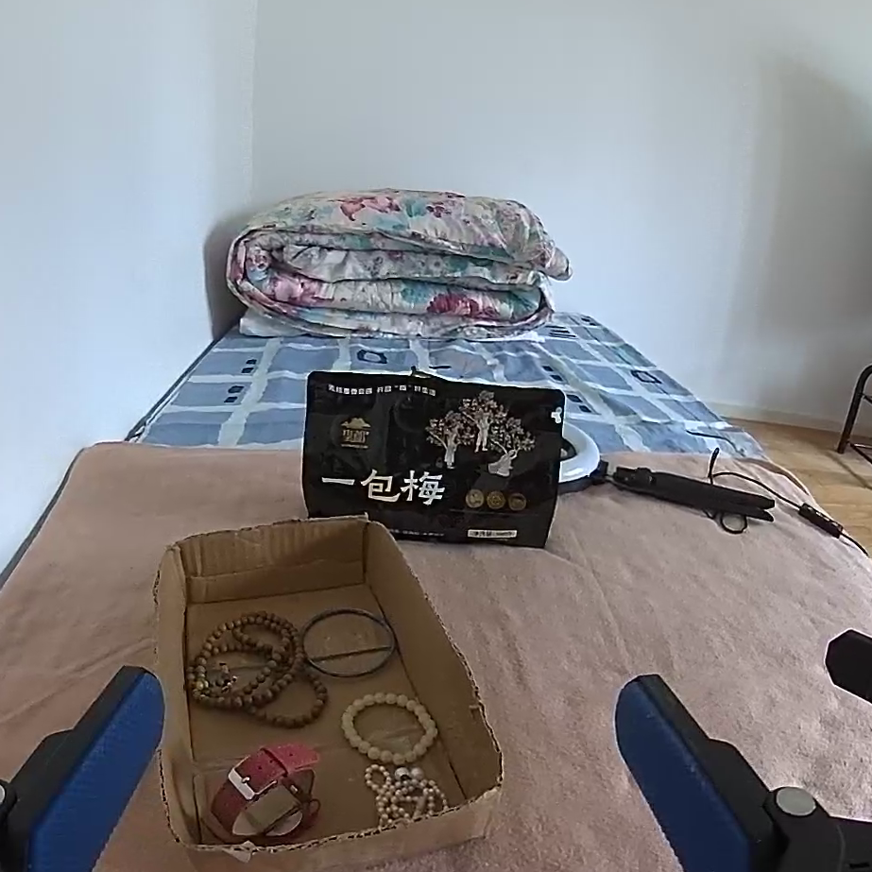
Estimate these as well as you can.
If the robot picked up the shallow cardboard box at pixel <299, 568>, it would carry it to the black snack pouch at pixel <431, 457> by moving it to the right in the frame.
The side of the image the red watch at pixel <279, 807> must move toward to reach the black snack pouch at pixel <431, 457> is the right.
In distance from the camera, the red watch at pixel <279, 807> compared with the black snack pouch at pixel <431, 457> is closer.
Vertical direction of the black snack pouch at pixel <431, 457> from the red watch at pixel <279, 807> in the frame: up
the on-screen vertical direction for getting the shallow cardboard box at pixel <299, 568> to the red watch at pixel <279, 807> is down
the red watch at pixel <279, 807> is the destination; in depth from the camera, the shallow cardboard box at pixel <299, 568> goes closer
